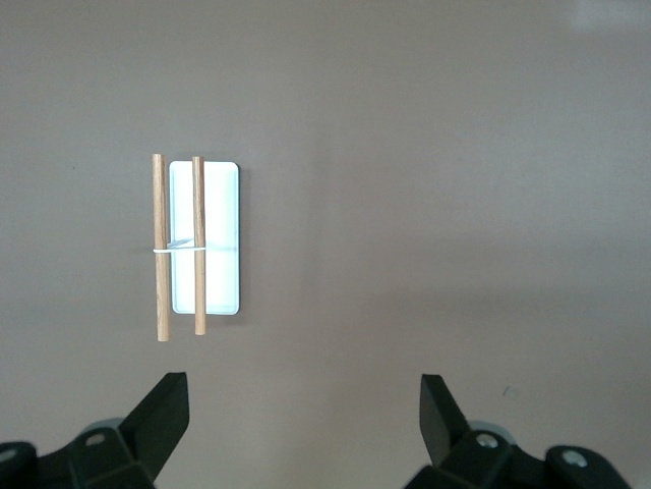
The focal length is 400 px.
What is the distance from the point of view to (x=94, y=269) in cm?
63.4

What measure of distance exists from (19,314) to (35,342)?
0.05m

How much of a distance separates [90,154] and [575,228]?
0.78m

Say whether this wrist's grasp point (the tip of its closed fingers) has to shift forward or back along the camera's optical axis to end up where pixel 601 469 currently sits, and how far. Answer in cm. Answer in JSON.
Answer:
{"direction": "back", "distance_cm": 7.2}

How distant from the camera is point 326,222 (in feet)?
2.05

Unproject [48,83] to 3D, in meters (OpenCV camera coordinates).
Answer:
(-0.430, -0.254, 0.600)

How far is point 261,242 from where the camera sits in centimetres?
62.9

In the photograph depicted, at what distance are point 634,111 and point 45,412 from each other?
1.07 m

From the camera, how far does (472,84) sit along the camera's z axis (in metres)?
0.60

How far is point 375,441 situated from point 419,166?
465 mm

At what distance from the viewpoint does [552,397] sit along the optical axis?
661mm

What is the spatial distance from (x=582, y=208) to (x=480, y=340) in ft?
0.87

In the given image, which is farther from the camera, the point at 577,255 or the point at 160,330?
the point at 577,255

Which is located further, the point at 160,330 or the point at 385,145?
the point at 385,145

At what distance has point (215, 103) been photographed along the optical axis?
604 millimetres

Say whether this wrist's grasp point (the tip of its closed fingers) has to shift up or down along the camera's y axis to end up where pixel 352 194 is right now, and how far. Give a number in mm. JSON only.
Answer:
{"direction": "up", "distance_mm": 148}

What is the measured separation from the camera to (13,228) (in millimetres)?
626

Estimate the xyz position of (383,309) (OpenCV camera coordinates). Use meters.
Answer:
(0.090, 0.098, 0.642)

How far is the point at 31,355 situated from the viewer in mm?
650

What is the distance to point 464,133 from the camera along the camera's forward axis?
0.61m

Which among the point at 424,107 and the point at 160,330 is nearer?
the point at 160,330

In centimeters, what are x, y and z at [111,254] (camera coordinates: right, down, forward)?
(-35.0, 0.8, 63.1)

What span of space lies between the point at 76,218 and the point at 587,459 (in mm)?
712

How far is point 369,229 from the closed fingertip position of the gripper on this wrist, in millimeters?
478

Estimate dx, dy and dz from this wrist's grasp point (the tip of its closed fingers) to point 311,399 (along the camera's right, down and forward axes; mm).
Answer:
(-18, 191, 497)
